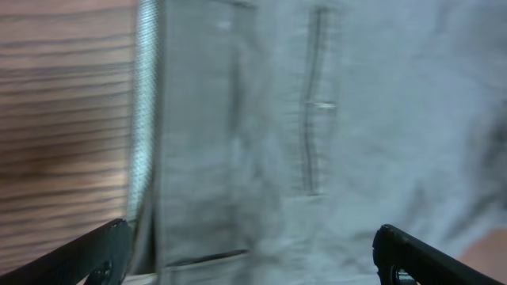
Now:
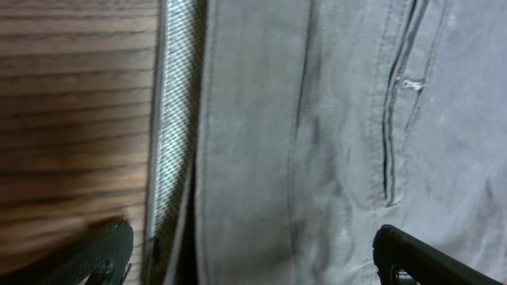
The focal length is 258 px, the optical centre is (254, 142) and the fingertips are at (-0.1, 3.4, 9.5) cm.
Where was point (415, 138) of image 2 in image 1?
[335, 145]
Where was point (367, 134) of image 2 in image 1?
[287, 142]
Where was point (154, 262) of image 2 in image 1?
[133, 238]
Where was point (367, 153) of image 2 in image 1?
[287, 156]
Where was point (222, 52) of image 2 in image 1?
[173, 92]
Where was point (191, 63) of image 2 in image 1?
[154, 100]
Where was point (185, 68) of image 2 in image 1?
[150, 103]
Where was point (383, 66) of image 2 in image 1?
[295, 94]
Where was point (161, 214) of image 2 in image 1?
[135, 203]
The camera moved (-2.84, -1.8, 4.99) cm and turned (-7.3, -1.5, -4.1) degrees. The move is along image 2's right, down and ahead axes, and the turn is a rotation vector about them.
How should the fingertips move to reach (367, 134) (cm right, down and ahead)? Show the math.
Match in image 1: (287, 142)
Lens distortion: small
Corrected for the turn = (287, 142) rotated by (7.3, 1.5, 4.1) degrees = (295, 112)
Parallax in x = 295 − 367 = -72 px
Pixels from centre = 295 − 254 = 41 px
Depth = (focal length × move right − pixels from centre × move ahead) / parallax = (258 × (-2.84) − 41 × 4.99) / (-72) = (-732.72 − 204.59) / (-72) = -937.31 / (-72) = 13.0 cm
Right of the camera = (x − centre x) × depth / focal length = (367 − 254) × 13.0 / 258 = 5.7 cm
Down from the camera = (y − centre y) × depth / focal length = (134 − 142) × 13.0 / 258 = -0.4 cm
From the fingertips = (right, down, depth) − fingertips = (5.7, -0.4, 13.0) − (-0.1, 3.4, 9.5) = (5.8, -3.8, 3.5) cm
Would closing now pinch that exact spot? no
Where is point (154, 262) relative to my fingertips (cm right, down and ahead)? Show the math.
Match in image 1: (133, 238)
Lens distortion: small
Corrected for the turn = (133, 238) rotated by (7.3, 1.5, 4.1) degrees = (140, 193)
Parallax in y = 193 − 262 = -69 px
Pixels from centre = 193 − 142 = 51 px
Depth = (focal length × move down − pixels from centre × move ahead) / parallax = (258 × (-1.8) − 51 × 4.99) / (-69) = (-464.4 − 254.49) / (-69) = -718.89 / (-69) = 10.4 cm
Right of the camera = (x − centre x) × depth / focal length = (154 − 254) × 10.4 / 258 = -4.0 cm
Down from the camera = (y − centre y) × depth / focal length = (262 − 142) × 10.4 / 258 = 4.8 cm
From the fingertips = (right, down, depth) − fingertips = (-4.0, 4.8, 10.4) − (-0.1, 3.4, 9.5) = (-3.9, 1.4, 0.9) cm
Would closing now pinch that exact spot? maybe
